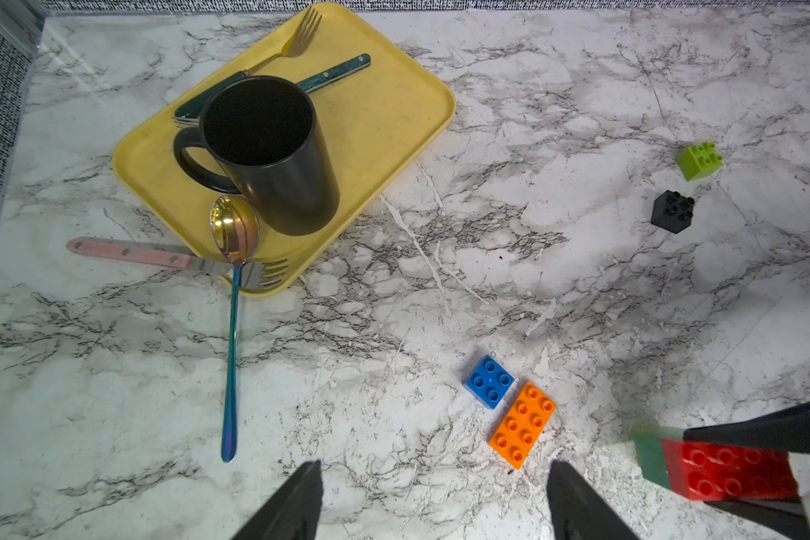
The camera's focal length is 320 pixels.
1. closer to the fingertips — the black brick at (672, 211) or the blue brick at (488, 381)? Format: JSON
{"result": "blue brick"}
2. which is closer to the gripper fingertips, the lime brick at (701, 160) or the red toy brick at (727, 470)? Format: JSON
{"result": "red toy brick"}
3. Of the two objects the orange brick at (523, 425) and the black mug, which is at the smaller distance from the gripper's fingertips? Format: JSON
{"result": "orange brick"}
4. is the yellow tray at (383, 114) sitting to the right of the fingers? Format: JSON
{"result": false}
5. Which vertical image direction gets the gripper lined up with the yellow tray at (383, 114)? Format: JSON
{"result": "up"}
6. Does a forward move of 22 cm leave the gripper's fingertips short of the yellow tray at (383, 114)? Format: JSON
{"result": true}
